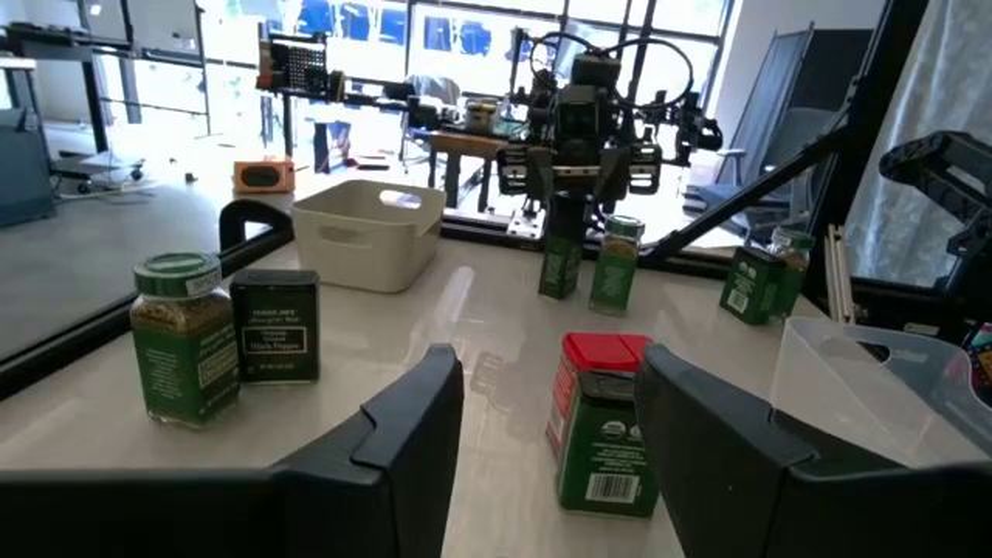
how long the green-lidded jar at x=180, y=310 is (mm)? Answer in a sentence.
Judging from the image, the green-lidded jar at x=180, y=310 is about 127 mm long.
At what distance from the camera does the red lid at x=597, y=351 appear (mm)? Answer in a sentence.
Seen from the camera, the red lid at x=597, y=351 lies at a depth of 323 mm.
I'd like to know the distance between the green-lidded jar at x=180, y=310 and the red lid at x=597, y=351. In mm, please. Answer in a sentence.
Between the green-lidded jar at x=180, y=310 and the red lid at x=597, y=351, the distance is 277 mm.
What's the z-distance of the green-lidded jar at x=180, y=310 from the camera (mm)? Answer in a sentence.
The camera is separated from the green-lidded jar at x=180, y=310 by 332 mm.
